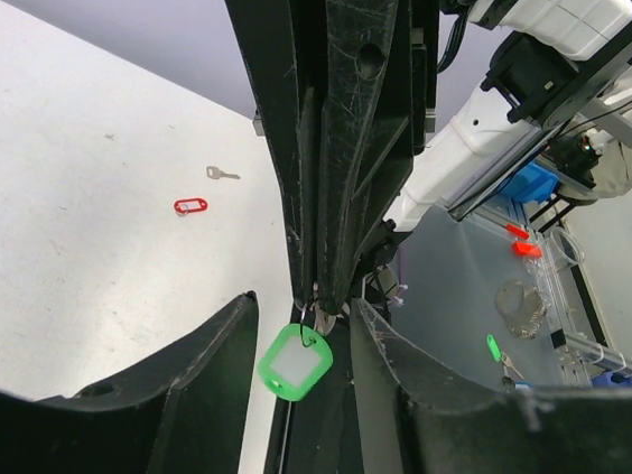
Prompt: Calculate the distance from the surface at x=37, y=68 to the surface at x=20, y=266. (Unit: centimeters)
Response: approximately 33.5 cm

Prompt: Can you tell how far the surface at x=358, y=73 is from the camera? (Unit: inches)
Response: approximately 5.3 in

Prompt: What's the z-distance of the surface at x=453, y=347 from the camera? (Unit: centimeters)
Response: approximately 69.9 cm

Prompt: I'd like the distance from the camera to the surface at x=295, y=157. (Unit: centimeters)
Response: approximately 14.3 cm

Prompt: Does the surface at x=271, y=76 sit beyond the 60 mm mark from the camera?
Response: yes

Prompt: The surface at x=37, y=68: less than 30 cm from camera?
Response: no

